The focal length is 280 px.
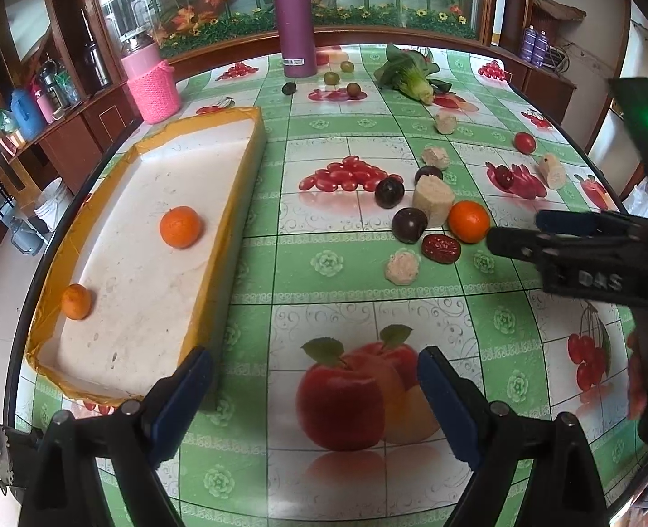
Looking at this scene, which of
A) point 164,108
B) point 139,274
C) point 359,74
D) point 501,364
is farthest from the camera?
point 359,74

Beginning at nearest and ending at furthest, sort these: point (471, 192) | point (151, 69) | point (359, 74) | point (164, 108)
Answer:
point (471, 192) < point (151, 69) < point (164, 108) < point (359, 74)

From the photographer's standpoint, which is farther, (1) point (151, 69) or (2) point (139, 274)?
(1) point (151, 69)

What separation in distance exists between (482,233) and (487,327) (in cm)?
7.2

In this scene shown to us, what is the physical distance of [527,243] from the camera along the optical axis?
12.6 centimetres

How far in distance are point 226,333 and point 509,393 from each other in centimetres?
19.3

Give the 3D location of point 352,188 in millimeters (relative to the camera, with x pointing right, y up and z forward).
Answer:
(26, 67, 242)

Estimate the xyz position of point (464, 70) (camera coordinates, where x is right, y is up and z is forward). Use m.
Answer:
(0.312, 0.425, 0.446)

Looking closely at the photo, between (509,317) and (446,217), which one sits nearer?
(509,317)

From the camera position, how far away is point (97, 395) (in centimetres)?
11.9

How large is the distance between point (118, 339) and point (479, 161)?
1.291 feet

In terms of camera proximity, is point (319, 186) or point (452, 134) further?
point (452, 134)

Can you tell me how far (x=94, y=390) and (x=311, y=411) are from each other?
0.164m

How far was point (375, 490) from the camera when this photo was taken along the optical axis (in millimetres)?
115

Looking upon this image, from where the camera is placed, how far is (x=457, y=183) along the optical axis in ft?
0.804

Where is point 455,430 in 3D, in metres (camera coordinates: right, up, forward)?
(0.042, -0.052, 0.070)

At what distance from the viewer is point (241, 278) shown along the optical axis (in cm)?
19.6

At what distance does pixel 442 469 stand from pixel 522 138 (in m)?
0.377

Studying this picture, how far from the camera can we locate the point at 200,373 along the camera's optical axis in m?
0.092

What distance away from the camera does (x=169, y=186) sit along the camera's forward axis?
0.263 m

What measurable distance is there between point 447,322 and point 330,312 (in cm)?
7.9

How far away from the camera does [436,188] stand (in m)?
0.196

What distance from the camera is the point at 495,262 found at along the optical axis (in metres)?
0.194
